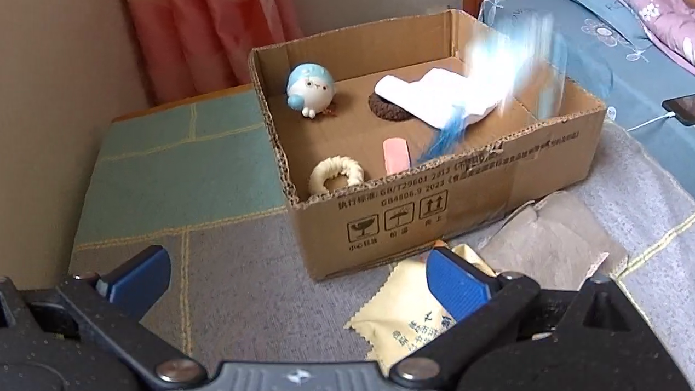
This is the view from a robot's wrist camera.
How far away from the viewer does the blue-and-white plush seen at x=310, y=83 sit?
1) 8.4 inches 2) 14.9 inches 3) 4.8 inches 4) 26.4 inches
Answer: 2)
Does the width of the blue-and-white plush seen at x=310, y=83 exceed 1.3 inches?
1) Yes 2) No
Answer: 1)
